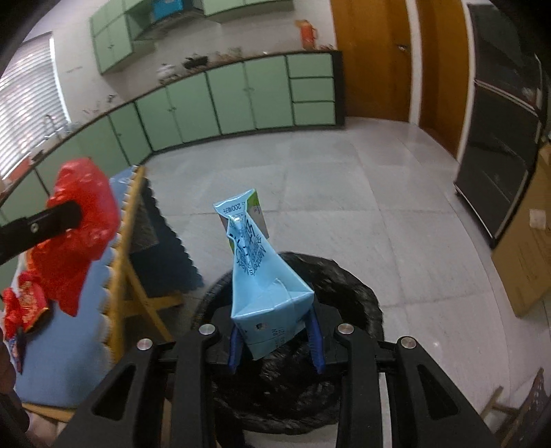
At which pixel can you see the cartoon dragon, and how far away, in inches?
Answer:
I can't answer that: there isn't a cartoon dragon in the photo.
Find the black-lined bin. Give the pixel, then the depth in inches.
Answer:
344,293, 14.8 inches
